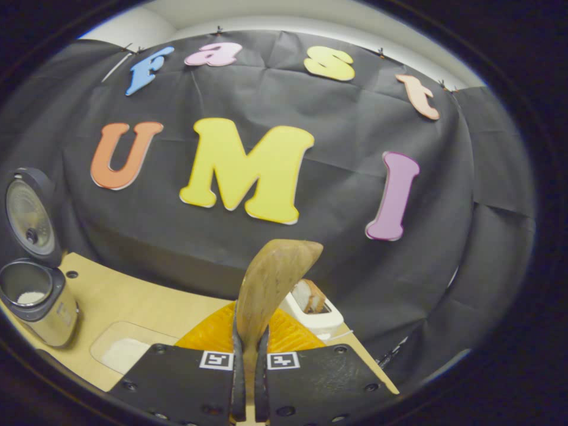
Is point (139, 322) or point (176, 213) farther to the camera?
point (176, 213)

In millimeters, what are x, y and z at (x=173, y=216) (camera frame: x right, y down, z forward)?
(-329, 5, 515)

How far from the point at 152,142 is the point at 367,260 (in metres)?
0.830

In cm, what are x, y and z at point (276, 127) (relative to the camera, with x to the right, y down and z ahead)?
(-1.0, -28.4, 52.2)

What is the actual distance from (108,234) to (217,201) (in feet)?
1.504

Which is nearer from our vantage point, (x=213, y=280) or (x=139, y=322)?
(x=139, y=322)

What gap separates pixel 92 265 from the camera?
1.498ft

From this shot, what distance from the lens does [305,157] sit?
526mm

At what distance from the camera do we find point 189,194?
0.519 m

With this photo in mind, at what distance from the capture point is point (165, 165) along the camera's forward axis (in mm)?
512

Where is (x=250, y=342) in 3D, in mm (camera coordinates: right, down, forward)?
(-14, 76, 78)

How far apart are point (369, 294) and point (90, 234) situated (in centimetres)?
112.2

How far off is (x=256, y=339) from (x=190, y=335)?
0.035 m

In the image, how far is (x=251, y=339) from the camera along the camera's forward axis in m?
0.079

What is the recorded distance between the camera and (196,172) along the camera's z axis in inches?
20.39

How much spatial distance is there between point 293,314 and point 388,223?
40.1 cm

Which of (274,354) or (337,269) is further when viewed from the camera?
(337,269)

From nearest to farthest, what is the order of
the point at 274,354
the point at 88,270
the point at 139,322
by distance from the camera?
the point at 274,354 → the point at 139,322 → the point at 88,270

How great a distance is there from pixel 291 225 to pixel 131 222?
20.43 inches

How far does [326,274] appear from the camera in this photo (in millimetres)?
569

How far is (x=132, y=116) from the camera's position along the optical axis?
49.6cm

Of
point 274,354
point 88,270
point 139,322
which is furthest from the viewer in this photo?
point 88,270

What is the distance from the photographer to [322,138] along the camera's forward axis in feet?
1.734
